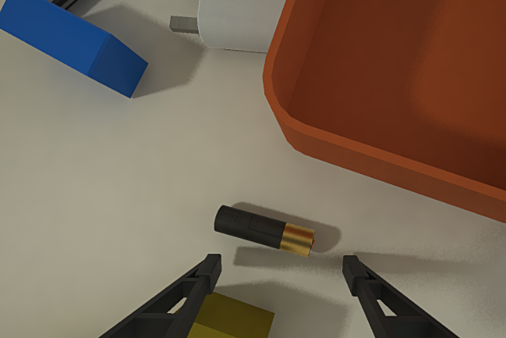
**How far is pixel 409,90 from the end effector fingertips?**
around 109 millimeters

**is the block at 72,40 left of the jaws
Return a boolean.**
true

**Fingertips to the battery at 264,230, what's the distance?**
around 21 millimeters

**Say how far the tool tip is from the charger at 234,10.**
around 125 millimeters

